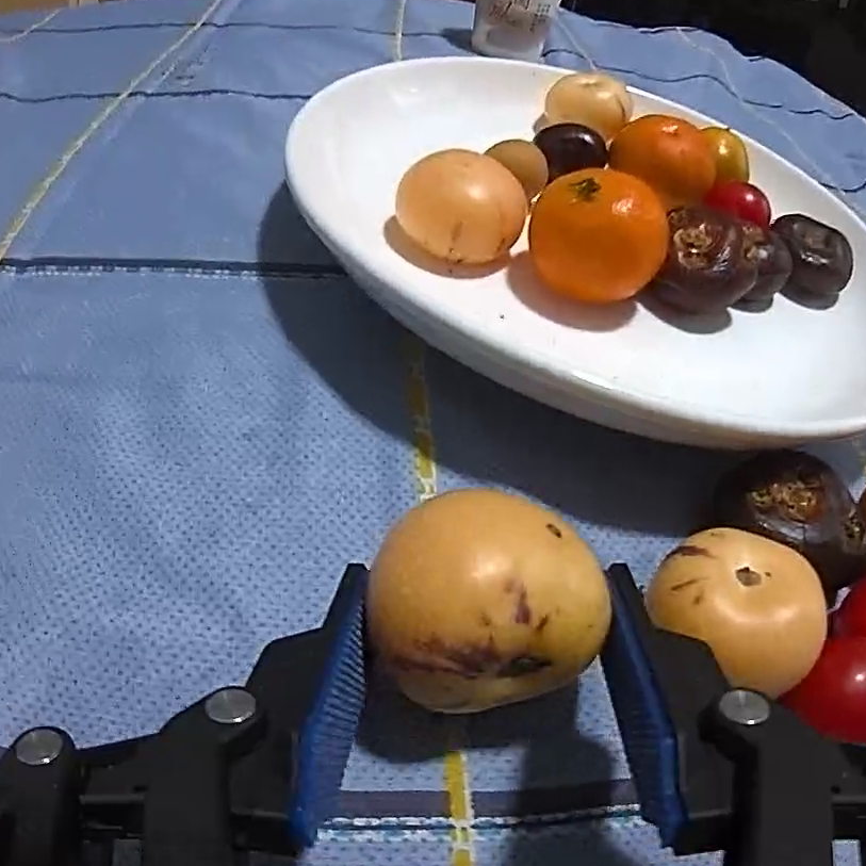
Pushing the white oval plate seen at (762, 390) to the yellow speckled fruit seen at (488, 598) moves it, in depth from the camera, closer
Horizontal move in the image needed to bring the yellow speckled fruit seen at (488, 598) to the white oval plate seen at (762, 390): right.
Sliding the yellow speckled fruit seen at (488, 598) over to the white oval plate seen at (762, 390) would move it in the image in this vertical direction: up.
